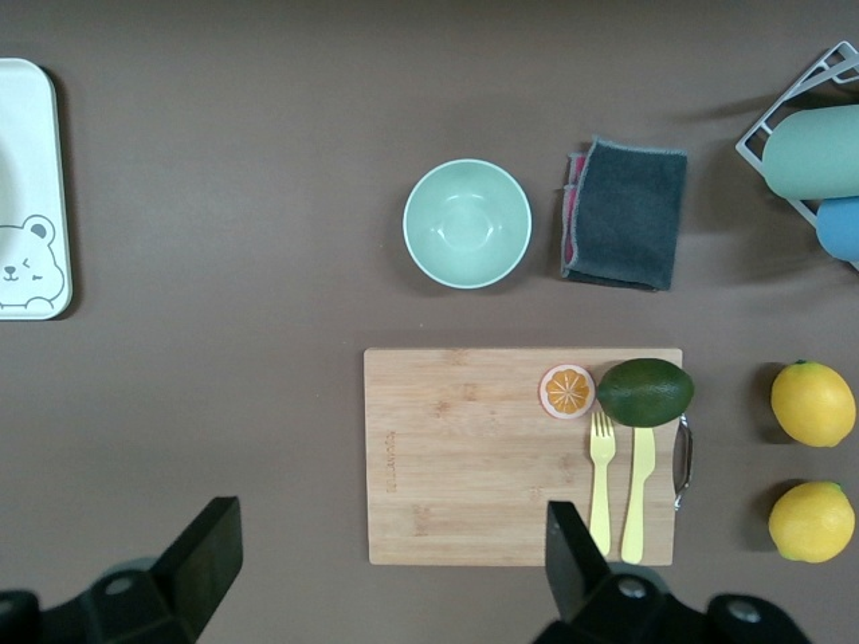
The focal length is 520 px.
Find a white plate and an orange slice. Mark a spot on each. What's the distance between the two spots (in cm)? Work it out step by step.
White plate: at (34, 235), depth ≈ 54.9 cm
Orange slice: at (568, 389), depth ≈ 53.3 cm
Difference in the image plane ≈ 58.8 cm
Depth difference = 54.9 − 53.3 = 1.6 cm
Total distance = √(difference in the image plane² + depth difference²) = √(58.8² + 1.6²) = 58.8 cm
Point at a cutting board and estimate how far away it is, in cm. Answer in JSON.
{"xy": [470, 459], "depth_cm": 54.9}
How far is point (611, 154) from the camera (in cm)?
51.2
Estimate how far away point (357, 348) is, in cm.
55.5
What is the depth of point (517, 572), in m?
0.572
